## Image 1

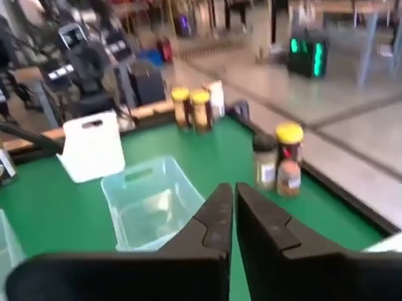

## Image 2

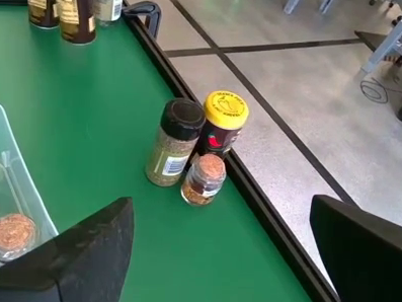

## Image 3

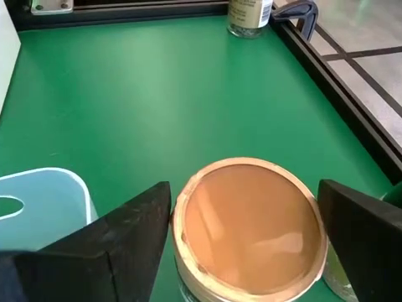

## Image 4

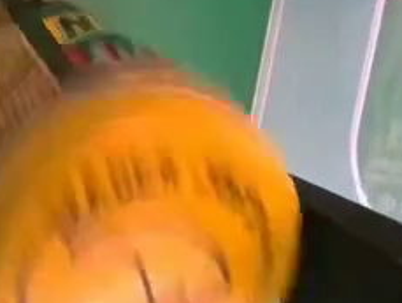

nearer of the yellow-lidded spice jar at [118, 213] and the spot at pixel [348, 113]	yellow-lidded spice jar at [118, 213]
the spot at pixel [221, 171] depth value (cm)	8
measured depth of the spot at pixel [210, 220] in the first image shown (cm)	7
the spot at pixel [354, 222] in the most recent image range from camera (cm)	9
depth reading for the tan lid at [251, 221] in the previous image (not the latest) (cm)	11
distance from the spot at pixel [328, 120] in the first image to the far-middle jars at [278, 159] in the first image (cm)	238
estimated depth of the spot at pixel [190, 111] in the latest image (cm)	9
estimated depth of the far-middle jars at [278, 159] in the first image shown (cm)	51
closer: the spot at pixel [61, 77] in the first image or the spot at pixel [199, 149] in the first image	spot at pixel [61, 77] in the first image
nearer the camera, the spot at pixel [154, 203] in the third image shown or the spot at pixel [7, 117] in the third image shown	spot at pixel [154, 203] in the third image shown
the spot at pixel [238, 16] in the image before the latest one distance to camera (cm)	37
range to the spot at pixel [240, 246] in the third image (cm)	10
